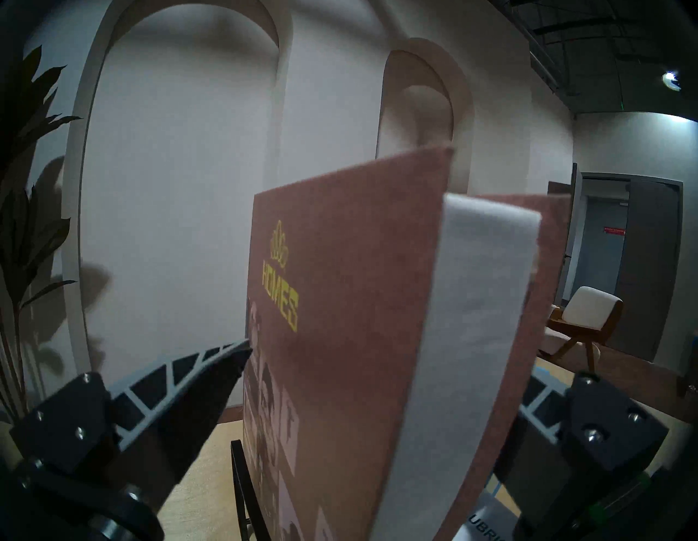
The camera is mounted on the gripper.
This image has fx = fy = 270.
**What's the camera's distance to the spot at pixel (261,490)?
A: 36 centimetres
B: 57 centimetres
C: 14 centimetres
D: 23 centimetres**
C

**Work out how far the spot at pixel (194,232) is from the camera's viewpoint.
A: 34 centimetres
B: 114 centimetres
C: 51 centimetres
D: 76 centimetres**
B

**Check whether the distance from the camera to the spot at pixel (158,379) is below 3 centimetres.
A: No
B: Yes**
A

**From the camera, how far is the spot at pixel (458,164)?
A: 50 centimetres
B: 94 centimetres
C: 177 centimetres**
C

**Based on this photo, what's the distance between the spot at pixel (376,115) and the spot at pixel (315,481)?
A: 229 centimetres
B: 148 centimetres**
B

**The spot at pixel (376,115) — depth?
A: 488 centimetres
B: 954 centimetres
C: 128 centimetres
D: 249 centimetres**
C

